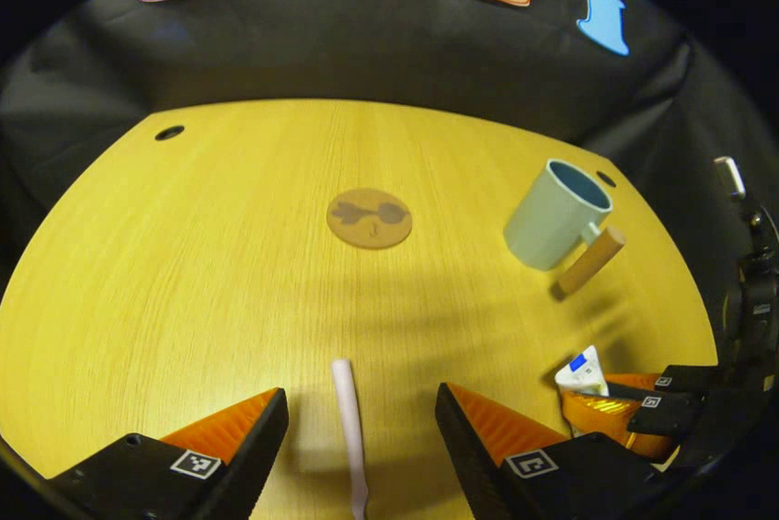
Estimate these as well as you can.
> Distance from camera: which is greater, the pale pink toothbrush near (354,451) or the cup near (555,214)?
The cup.
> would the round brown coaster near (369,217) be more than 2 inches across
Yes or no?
Yes.
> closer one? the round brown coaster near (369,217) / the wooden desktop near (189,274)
The wooden desktop.
